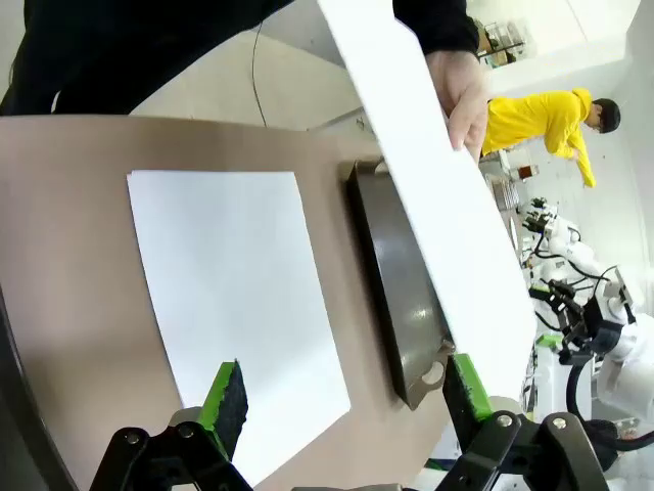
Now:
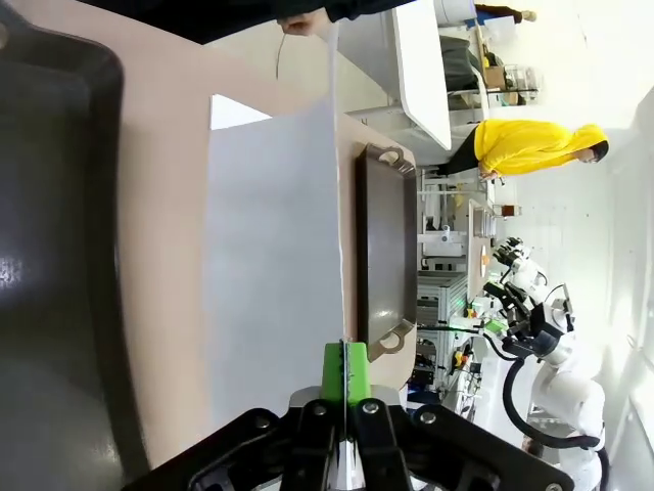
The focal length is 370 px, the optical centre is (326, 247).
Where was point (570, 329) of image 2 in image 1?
[632, 321]
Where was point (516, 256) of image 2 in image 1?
[545, 221]
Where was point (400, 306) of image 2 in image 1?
[435, 324]
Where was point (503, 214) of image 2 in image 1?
[521, 177]
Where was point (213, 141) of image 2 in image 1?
[141, 234]
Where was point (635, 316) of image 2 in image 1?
out of view
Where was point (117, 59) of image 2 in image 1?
out of view
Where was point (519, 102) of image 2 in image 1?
[509, 60]
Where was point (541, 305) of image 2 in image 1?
[594, 299]
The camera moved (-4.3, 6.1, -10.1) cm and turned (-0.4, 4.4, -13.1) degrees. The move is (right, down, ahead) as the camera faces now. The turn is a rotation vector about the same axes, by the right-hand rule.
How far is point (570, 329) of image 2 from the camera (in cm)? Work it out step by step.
In image 1: (632, 321)
Lens distortion: too large to triangulate
Estimated depth: about 58.3 cm
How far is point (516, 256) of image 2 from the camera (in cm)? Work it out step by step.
In image 1: (545, 221)
Lens distortion: too large to triangulate
Estimated depth: about 230.6 cm
